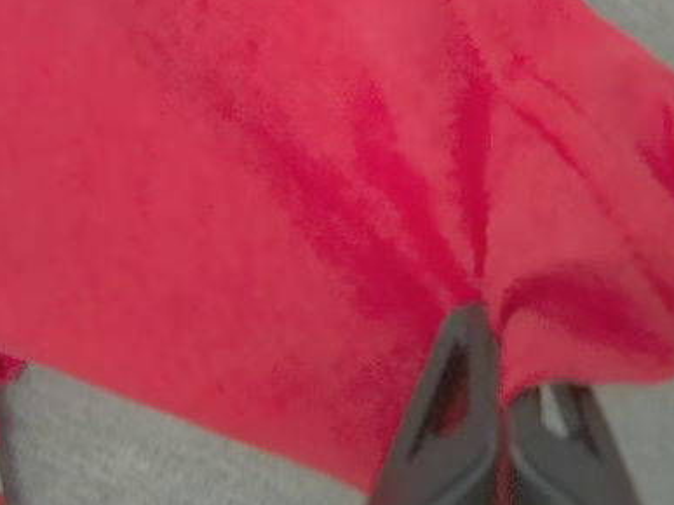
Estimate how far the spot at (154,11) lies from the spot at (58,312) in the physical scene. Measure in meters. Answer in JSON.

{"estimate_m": 0.061}

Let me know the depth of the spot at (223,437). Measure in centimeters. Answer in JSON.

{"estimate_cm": 18.5}

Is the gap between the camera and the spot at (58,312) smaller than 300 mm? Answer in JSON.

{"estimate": true}

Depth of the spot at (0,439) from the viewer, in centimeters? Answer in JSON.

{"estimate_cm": 19.0}

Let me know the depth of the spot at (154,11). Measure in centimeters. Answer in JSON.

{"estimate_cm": 17.3}

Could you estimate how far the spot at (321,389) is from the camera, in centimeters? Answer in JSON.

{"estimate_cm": 16.5}

